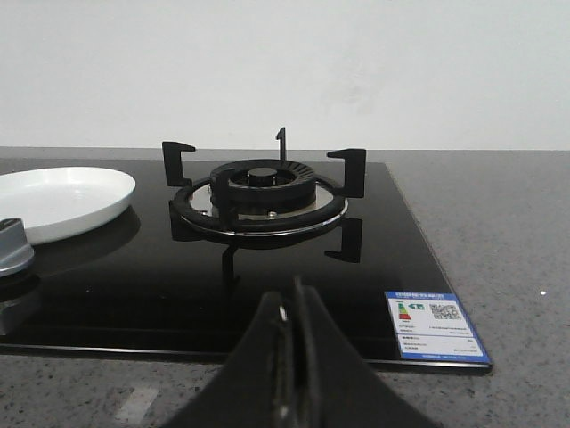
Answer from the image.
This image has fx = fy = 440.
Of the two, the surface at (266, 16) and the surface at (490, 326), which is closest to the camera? The surface at (490, 326).
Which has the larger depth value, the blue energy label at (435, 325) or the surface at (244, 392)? The blue energy label at (435, 325).
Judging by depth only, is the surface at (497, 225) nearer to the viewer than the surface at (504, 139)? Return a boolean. True
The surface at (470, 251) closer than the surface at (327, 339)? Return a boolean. False
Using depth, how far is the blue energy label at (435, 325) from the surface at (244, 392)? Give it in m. 0.225 metres.
